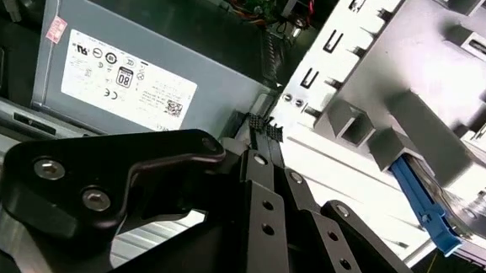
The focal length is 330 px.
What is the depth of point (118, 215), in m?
0.07
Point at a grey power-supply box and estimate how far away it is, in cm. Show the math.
Pixel: (135, 67)
Endpoints: (41, 48), (261, 53)
Size in the image = √((261 − 41)² + (53 − 48)²) = 220 px
True size ≈ 14.3 cm
Depth = focal length × true size / size in the image = 330 × 14.3 / 220 = 21.4 cm
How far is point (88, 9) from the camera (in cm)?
18.1
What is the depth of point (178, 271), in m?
0.07
